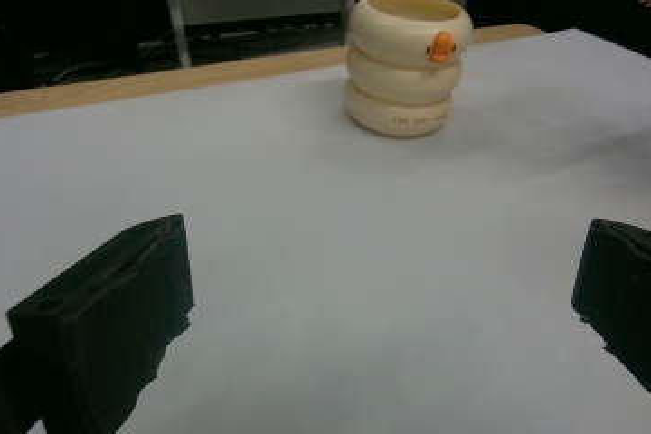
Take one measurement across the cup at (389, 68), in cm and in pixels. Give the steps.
Physical size ≈ 9.5 cm
Edge pixels: (348, 68), (460, 68)
Size in the image = 460 − 348 = 112 px
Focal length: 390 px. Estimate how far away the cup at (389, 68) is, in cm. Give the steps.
Distance = focal length × physical size ÷ size in the image = 390 × 9.5 ÷ 112 = 33.1 cm
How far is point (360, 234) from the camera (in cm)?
26.7
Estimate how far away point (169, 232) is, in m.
0.08
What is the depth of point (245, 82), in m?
0.42
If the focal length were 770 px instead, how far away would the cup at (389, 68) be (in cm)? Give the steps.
Distance = focal length × physical size ÷ size in the image = 770 × 9.5 ÷ 112 = 65.3 cm
